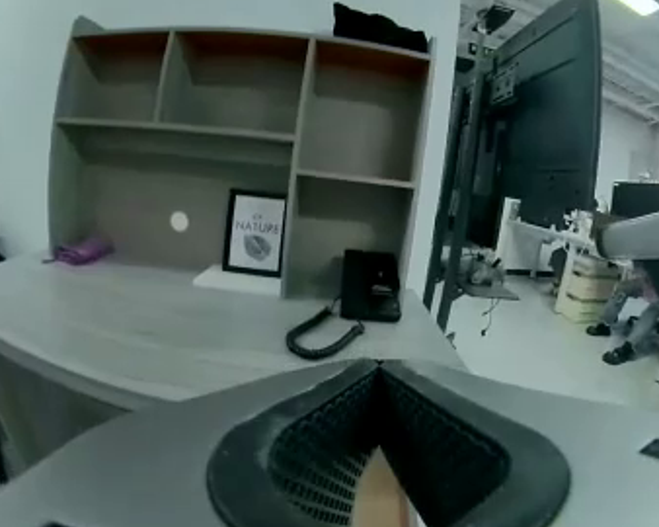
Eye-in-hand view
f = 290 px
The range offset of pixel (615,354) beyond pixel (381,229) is 28.9 inches.
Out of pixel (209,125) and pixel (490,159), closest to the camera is pixel (209,125).
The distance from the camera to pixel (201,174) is 27.3 inches.
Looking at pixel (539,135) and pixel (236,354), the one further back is pixel (539,135).
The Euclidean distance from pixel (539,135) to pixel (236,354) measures 39.6 inches.
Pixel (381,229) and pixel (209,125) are 19.6 inches apart.
